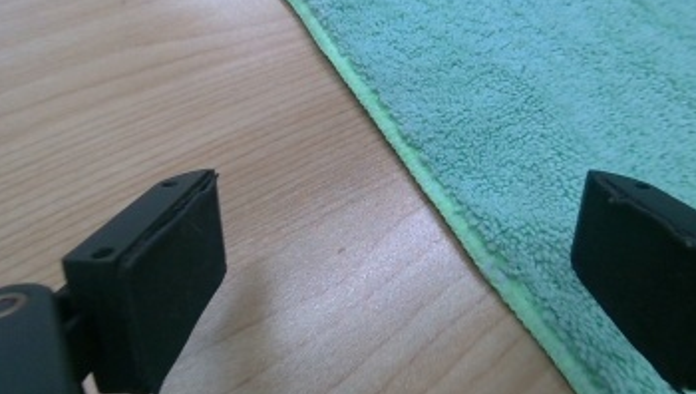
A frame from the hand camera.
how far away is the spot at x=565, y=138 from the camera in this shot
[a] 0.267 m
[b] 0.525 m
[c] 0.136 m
[c] 0.136 m
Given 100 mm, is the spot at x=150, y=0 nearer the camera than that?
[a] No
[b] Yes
[a] No
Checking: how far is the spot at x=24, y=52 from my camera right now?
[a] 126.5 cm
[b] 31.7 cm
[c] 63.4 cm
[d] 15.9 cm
[d] 15.9 cm
